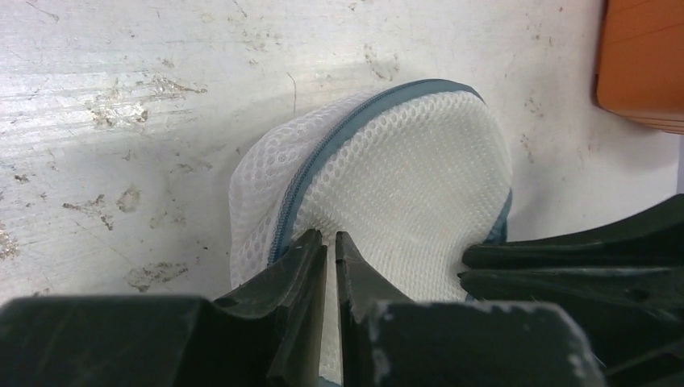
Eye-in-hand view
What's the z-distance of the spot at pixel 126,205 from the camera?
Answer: 13.3 cm.
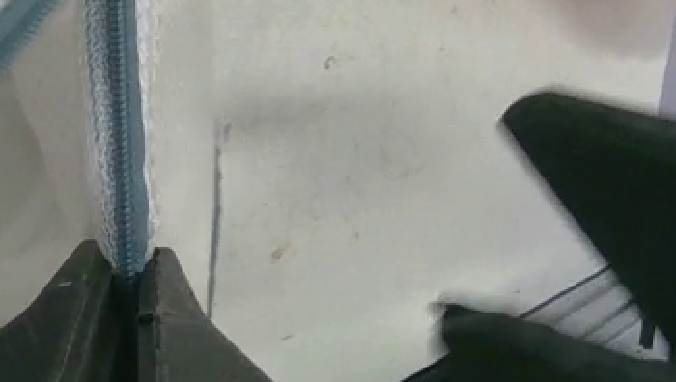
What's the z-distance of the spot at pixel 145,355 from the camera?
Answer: 9.3 cm.
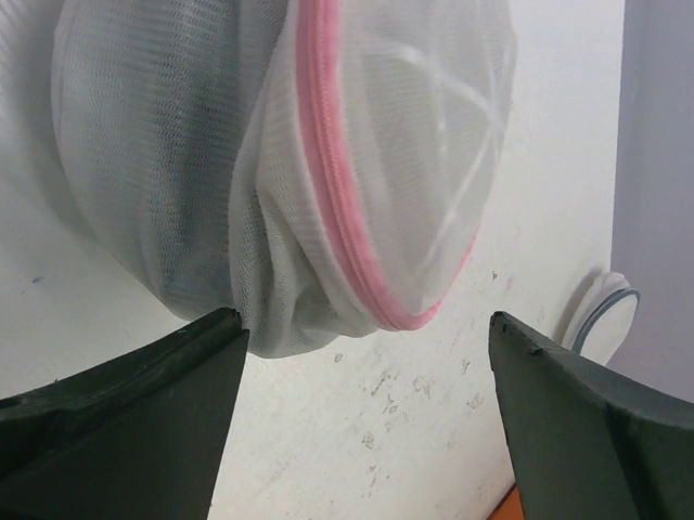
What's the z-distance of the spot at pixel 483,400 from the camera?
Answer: 51.3 cm.
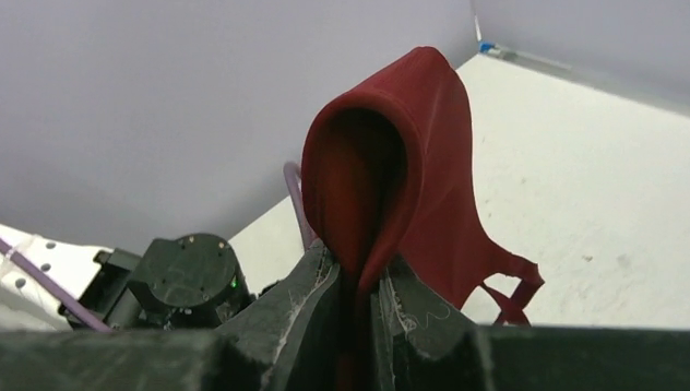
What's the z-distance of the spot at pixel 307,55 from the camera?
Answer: 79.1 cm.
